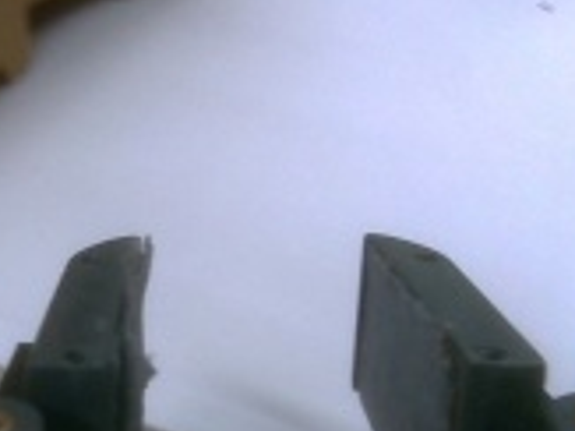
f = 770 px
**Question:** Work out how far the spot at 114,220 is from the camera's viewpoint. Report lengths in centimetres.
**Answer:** 15.1 centimetres

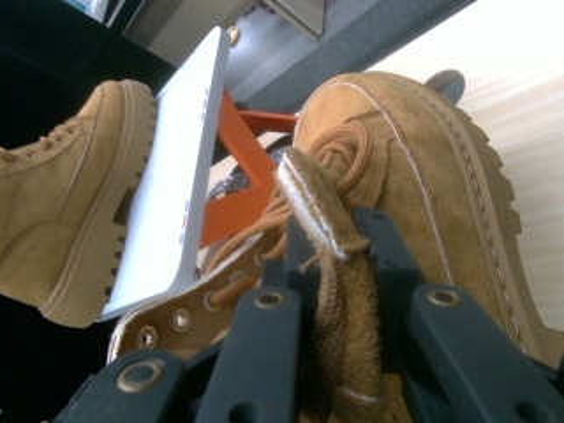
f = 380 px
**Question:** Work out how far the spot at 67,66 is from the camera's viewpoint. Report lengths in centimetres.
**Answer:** 127.4 centimetres

